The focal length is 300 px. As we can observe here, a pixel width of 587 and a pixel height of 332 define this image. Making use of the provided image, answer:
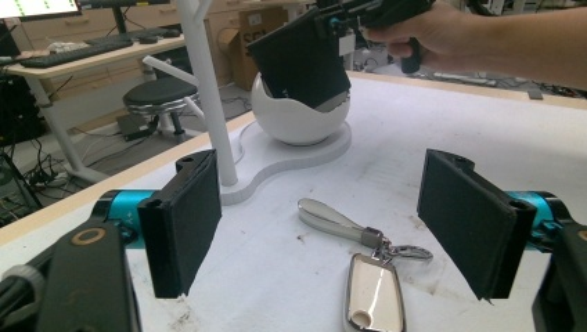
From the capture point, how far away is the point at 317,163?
392 millimetres

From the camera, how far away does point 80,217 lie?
0.337m

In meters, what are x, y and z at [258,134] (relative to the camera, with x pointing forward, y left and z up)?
(0.456, 0.054, 0.047)

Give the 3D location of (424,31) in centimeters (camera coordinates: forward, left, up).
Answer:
(32.8, -14.3, 14.9)

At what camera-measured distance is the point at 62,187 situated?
1.578 m

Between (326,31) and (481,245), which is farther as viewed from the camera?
(326,31)

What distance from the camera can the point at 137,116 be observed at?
7.224ft

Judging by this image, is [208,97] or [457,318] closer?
[457,318]

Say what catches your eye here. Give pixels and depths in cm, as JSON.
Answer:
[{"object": "bowl", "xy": [298, 118], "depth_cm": 36.4}]

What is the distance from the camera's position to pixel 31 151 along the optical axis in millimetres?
1939

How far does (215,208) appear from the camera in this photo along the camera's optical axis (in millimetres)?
99

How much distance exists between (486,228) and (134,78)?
2.044m

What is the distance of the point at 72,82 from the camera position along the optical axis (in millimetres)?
1842

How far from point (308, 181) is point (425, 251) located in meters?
0.157

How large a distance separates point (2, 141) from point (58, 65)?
4.645 ft

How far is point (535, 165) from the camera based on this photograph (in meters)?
0.361

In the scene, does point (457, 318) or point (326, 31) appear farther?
point (326, 31)

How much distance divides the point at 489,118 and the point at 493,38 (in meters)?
0.201
